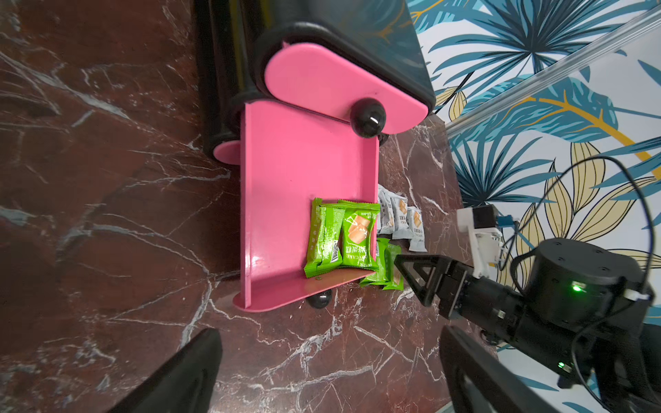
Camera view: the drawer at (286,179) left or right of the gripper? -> left
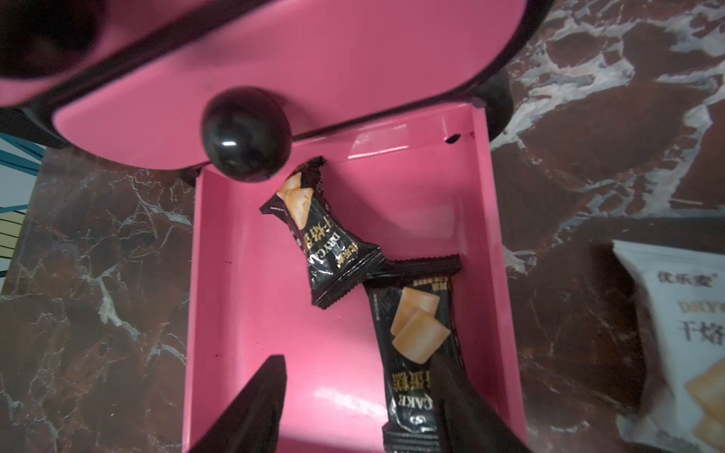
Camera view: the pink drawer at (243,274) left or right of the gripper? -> left
